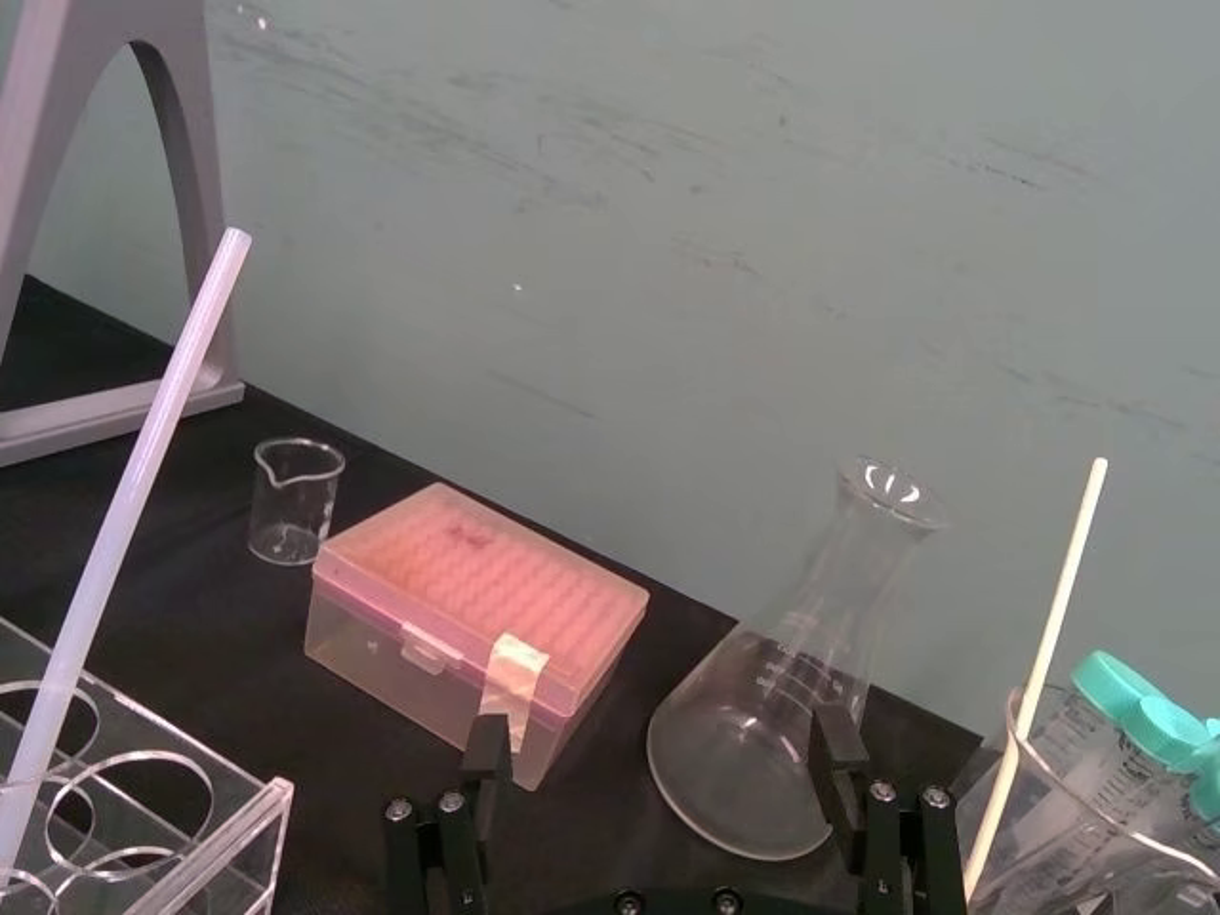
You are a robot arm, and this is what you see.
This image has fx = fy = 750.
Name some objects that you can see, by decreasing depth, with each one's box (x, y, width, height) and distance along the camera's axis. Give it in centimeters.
small glass beaker: [248, 437, 97, 129]; 32.7 cm
gray plastic stand: [0, 0, 244, 467]; 29.3 cm
glass erlenmeyer flask: [648, 458, 298, 402]; 28.3 cm
pink pipette tip box: [305, 484, 343, 303]; 27.2 cm
small glass beaker: [953, 686, 267, 229]; 23.9 cm

